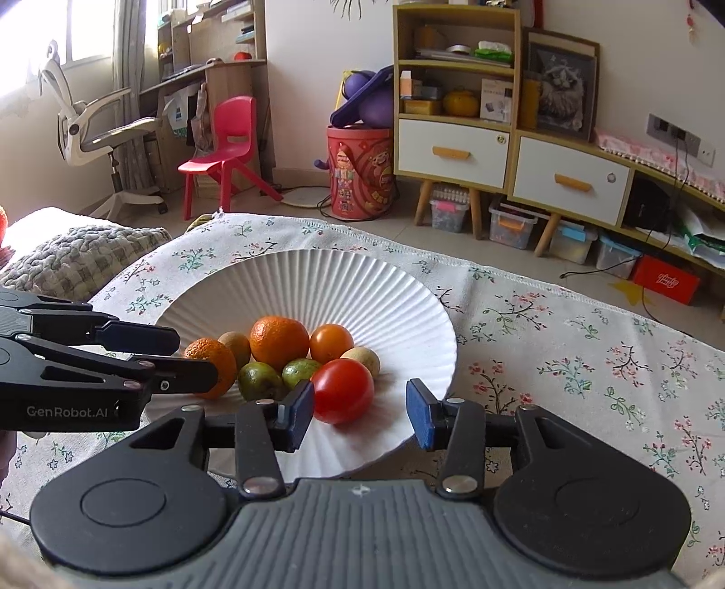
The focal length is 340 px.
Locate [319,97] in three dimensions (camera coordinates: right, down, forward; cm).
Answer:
(-17.9, -93.8, 128.4)

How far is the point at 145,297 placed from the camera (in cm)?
30.3

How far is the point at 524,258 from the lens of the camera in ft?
3.322

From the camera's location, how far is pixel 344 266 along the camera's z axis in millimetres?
283

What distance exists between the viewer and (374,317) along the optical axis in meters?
0.250

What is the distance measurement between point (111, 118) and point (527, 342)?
2277 millimetres

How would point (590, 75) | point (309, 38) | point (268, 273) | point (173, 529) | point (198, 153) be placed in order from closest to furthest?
point (173, 529)
point (268, 273)
point (590, 75)
point (309, 38)
point (198, 153)

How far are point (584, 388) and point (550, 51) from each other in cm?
117.2

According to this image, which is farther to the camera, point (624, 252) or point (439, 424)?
point (624, 252)

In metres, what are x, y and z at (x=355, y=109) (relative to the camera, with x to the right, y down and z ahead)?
(-0.014, -0.693, 1.037)

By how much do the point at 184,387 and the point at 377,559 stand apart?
146 millimetres

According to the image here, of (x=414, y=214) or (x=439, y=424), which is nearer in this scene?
(x=439, y=424)

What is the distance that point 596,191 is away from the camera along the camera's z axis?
0.775 metres

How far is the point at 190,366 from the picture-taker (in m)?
0.156

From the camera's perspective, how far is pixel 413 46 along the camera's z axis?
87.6cm

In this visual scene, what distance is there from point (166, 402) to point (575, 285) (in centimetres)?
107.6

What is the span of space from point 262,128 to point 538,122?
130.3cm

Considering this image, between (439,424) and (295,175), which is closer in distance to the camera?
(439,424)

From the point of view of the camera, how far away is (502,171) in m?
0.902

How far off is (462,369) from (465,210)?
0.967 m

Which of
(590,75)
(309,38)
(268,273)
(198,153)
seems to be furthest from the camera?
(198,153)

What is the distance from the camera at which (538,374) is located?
22.9 cm

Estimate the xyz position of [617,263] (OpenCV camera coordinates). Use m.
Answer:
(0.875, -0.149, 0.890)
